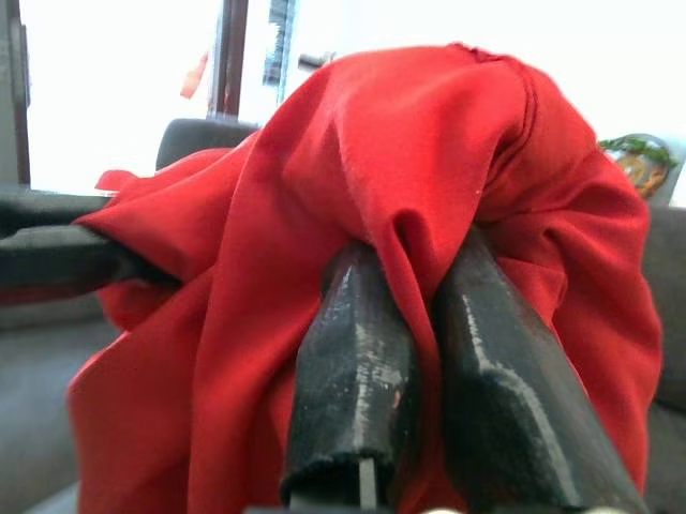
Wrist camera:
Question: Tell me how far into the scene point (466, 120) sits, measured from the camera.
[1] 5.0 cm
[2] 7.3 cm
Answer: [2]

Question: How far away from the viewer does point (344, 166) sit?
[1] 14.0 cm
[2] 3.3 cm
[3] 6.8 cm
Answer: [3]

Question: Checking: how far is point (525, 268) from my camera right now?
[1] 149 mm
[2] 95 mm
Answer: [2]

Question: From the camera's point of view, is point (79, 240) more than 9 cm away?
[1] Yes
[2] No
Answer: [1]

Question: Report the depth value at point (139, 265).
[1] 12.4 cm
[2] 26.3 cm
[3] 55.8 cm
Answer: [1]

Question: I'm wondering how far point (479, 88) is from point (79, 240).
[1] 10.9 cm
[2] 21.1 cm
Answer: [1]

